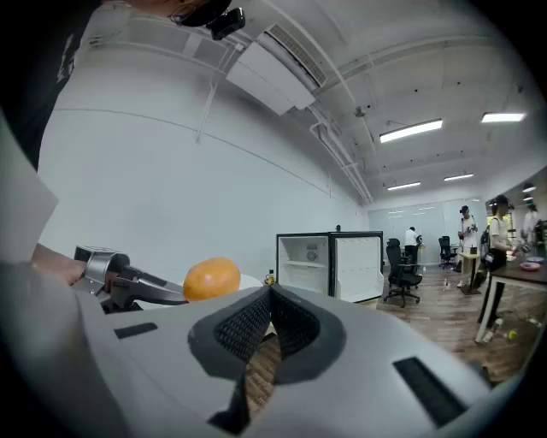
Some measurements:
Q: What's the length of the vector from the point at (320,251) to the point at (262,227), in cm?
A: 60.8
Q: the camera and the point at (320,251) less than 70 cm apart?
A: no
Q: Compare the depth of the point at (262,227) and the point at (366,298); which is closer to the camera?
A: point at (366,298)
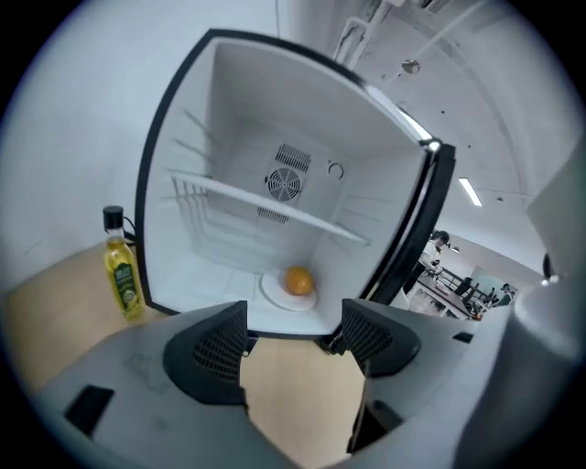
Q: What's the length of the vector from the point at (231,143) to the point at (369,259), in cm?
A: 39.3
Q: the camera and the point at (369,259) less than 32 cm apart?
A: yes
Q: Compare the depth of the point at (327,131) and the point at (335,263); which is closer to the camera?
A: point at (327,131)
